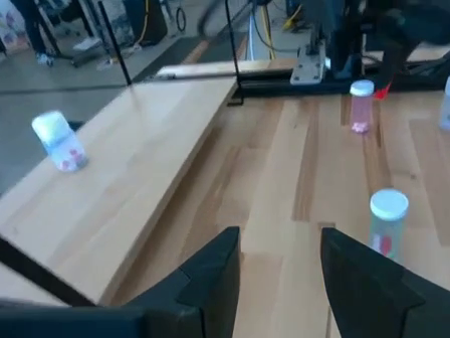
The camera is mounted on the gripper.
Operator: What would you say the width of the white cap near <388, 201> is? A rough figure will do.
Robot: 26 mm.
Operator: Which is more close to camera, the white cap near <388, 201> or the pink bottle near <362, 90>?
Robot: The white cap.
